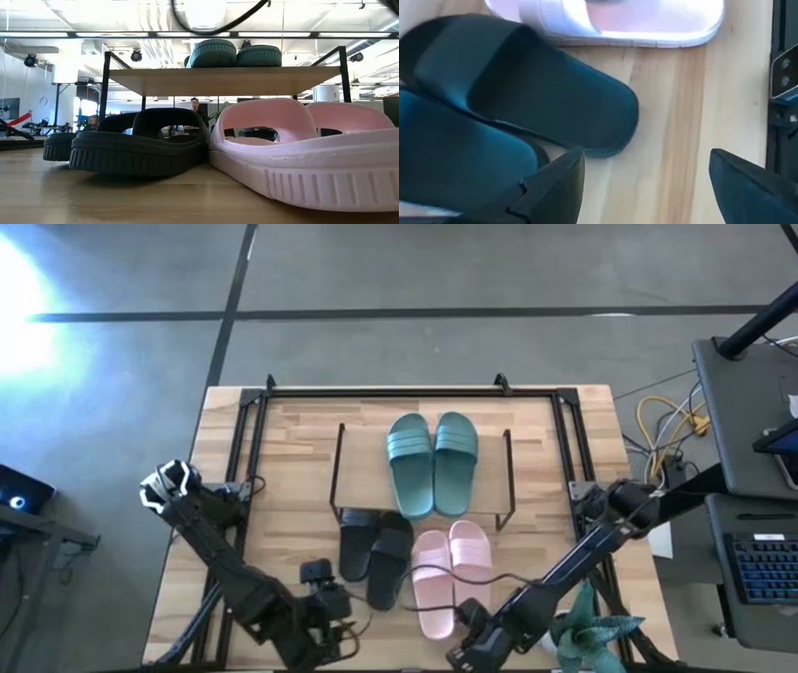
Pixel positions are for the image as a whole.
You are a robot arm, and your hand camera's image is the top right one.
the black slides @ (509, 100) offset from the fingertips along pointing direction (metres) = 0.15
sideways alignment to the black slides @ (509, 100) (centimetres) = left: 12
